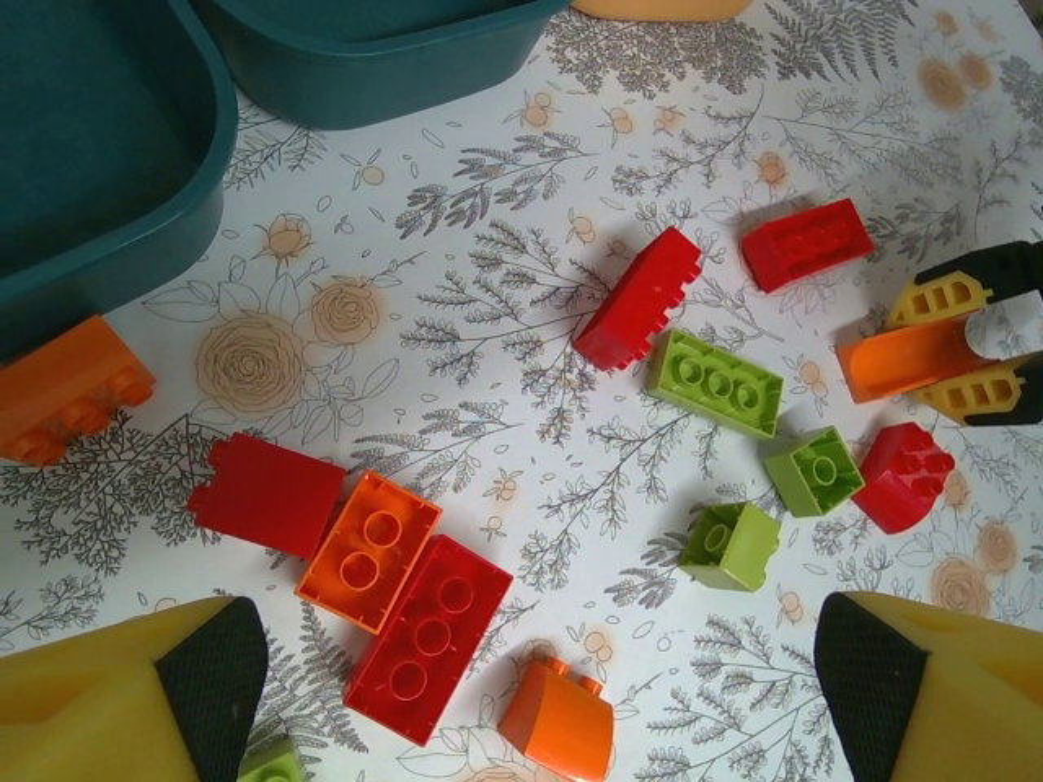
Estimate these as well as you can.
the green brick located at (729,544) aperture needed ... 3.6 cm
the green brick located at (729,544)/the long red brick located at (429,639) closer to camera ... the long red brick
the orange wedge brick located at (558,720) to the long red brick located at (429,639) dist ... 5.4 cm
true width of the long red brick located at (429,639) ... 3.1 cm
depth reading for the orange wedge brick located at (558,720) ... 22.2 cm
